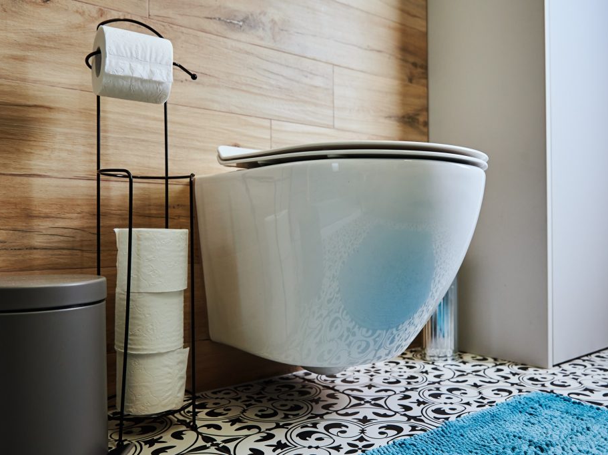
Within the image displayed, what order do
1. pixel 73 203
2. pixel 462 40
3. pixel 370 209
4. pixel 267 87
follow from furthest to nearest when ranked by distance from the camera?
pixel 462 40 → pixel 267 87 → pixel 73 203 → pixel 370 209

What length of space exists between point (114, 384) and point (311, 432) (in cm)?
45

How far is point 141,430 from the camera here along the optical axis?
1.01m

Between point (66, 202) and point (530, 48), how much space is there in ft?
4.15

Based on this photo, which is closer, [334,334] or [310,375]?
[334,334]

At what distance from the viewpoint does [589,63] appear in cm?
161

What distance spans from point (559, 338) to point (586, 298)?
19 cm

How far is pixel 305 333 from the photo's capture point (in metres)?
0.98

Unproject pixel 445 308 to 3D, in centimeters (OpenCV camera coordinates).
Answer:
(42, 24, 158)

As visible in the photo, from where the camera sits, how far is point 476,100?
63.9 inches

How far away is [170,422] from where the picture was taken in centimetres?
105

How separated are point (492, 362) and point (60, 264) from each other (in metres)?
1.16

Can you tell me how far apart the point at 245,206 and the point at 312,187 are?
173mm

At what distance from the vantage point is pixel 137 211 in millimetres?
1175

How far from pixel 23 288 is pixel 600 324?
1.61 metres

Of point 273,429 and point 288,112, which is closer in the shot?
point 273,429

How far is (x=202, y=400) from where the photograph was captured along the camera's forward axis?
120 cm

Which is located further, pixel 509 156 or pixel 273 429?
pixel 509 156

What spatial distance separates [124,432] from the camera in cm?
100

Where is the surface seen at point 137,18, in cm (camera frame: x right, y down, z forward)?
(-37, -46, 118)

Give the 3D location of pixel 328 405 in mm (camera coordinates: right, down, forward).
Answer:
(53, 381, 1145)

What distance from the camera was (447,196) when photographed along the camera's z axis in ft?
3.00

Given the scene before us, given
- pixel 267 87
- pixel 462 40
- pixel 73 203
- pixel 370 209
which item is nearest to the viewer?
pixel 370 209
